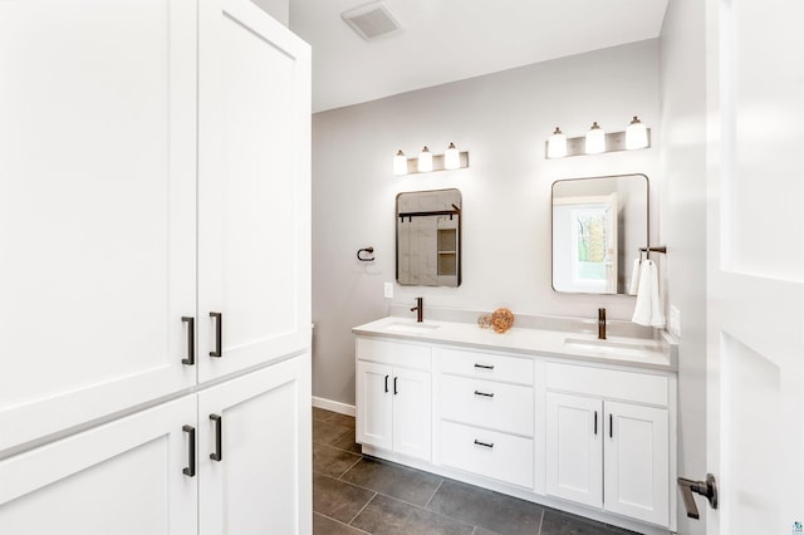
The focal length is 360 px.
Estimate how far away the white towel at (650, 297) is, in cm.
200.2
